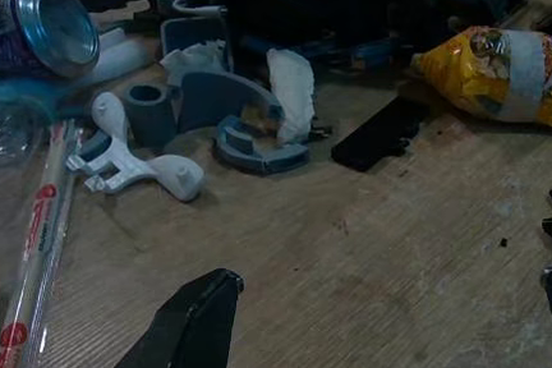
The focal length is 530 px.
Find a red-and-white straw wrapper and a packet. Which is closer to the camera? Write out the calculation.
Red-and-white straw wrapper: at (30, 244), depth ≈ 24.2 cm
Packet: at (507, 77), depth ≈ 32.5 cm
Compare the depths: 24.2 < 32.5
Closer: red-and-white straw wrapper
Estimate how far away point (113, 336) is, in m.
0.207
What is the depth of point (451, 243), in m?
0.256
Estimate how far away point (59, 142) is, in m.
0.305
